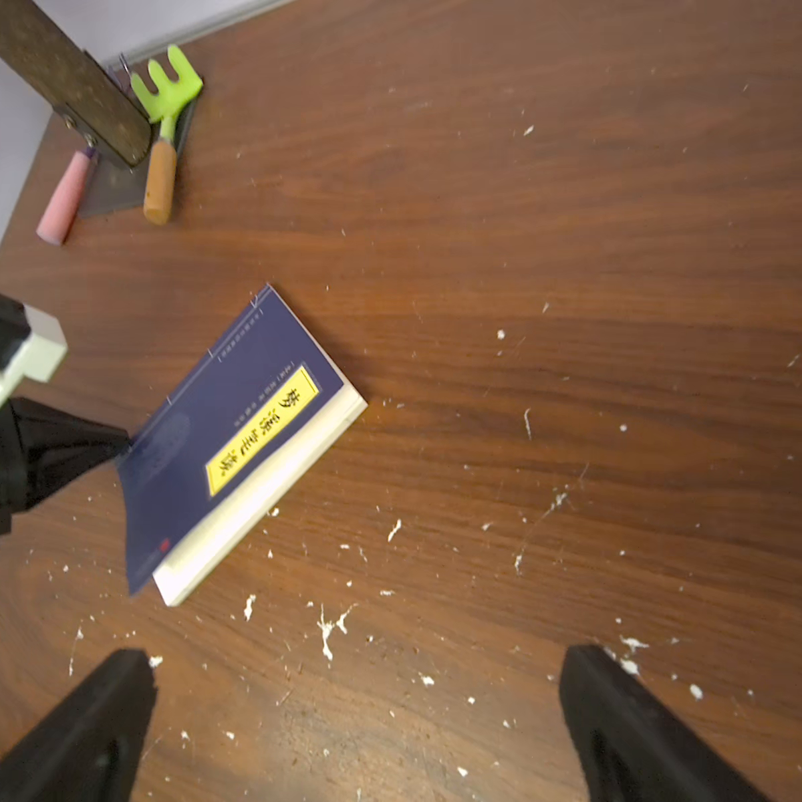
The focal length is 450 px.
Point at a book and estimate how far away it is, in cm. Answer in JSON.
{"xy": [236, 416], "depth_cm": 33.1}
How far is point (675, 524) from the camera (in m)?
0.204
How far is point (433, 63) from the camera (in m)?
0.350
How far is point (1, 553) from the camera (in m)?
0.416
